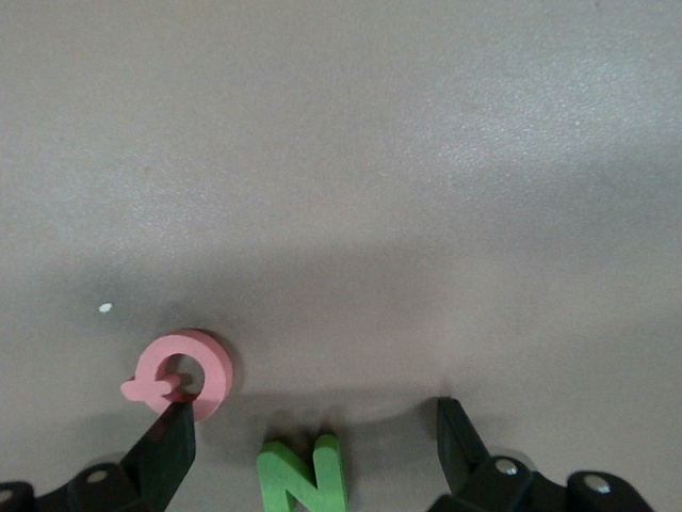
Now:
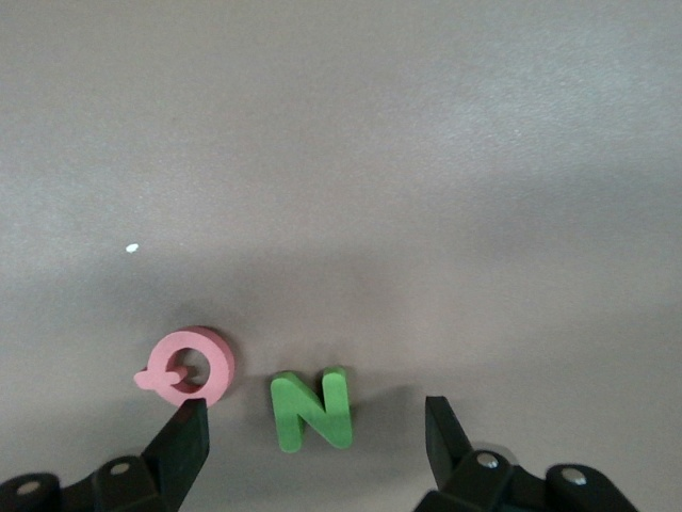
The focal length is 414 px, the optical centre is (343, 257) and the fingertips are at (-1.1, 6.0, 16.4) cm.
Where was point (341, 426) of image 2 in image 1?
[334, 500]
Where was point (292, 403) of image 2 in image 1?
[280, 478]
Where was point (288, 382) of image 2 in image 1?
[275, 456]
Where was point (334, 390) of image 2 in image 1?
[326, 466]
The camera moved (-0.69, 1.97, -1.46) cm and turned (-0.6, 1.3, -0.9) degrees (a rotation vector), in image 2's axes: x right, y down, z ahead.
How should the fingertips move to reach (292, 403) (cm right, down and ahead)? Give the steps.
Same point in image 1: (280, 478)
Lens distortion: small
Corrected for the turn = (280, 478) rotated by (0.6, -1.3, 0.9) degrees = (267, 472)
Disparity in y = 472 - 403 = 69 px
Pixels from centre = 472 - 257 = 215 px
Depth = (focal length * move down - pixels from centre * move ahead) / disparity = (414 * 1.97 - 215 * (-1.46)) / 69 = (815.58 - (-313.9)) / 69 = 1129.48 / 69 = 16.4 cm
Right of the camera = (x - centre x) * depth / focal length = (292 - 343) * 16.4 / 414 = -2.0 cm
Down from the camera = (y - centre y) * depth / focal length = (403 - 257) * 16.4 / 414 = 5.8 cm
Offset = (right, down, depth) - fingertips = (-2.0, 5.8, 16.4) - (-1.1, 6.0, 16.4) = (-0.9, -0.2, 0.0) cm
If I closed now, would that point be between the fingertips? yes
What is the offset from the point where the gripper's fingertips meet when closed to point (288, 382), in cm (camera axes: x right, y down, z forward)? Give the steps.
Same point in image 1: (275, 456)
Lens distortion: small
Corrected for the turn = (275, 456) rotated by (0.6, -1.3, 0.9) degrees = (263, 450)
Disparity in y = 450 - 382 = 68 px
Pixels from centre = 450 - 257 = 193 px
Depth = (focal length * move down - pixels from centre * move ahead) / disparity = (414 * 1.97 - 193 * (-1.46)) / 68 = (815.58 - (-281.78)) / 68 = 1097.36 / 68 = 16.1 cm
Right of the camera = (x - centre x) * depth / focal length = (288 - 343) * 16.1 / 414 = -2.1 cm
Down from the camera = (y - centre y) * depth / focal length = (382 - 257) * 16.1 / 414 = 4.9 cm
Offset = (right, down, depth) - fingertips = (-2.1, 4.9, 16.1) - (-1.1, 6.0, 16.4) = (-1.0, -1.1, -0.3) cm
If I closed now, would that point be between the fingertips? maybe
